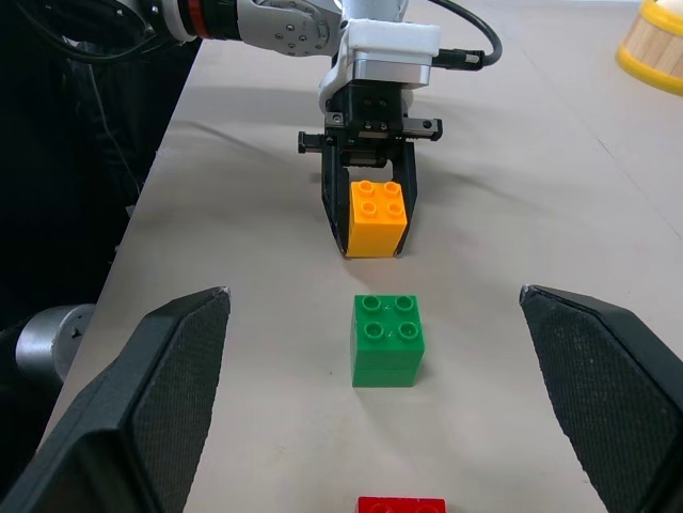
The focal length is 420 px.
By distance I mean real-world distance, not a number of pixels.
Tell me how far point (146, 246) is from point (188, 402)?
223 mm

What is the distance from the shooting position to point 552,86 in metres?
0.467

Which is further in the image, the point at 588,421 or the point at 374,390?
the point at 374,390

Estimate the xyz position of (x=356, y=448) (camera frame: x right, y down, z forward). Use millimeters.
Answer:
(11, 89, 191)

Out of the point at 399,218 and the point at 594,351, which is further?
the point at 399,218

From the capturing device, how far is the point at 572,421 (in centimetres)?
8.1

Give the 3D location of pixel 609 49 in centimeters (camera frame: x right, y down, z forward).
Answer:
(36.7, -27.0, 55.2)

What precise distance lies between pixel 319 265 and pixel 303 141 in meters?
0.089

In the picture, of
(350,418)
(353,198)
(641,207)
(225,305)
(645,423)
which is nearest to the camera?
(645,423)

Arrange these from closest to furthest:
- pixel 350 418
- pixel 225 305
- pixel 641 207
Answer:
pixel 225 305 < pixel 350 418 < pixel 641 207

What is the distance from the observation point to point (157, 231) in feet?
0.924

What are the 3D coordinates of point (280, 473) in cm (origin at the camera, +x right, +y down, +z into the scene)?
(-2.3, 9.6, 18.3)

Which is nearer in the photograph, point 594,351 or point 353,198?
point 594,351

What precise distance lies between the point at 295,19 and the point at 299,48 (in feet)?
0.064

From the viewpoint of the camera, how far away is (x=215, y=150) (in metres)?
0.345

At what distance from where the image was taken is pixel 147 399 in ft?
0.200

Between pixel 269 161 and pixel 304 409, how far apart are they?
7.95 inches

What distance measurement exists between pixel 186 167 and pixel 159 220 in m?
0.061

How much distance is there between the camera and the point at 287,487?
0.589 ft

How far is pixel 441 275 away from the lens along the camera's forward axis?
10.26 inches

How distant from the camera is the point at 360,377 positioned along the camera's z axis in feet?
0.666

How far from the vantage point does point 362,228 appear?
242 mm

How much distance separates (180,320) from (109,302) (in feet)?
0.694
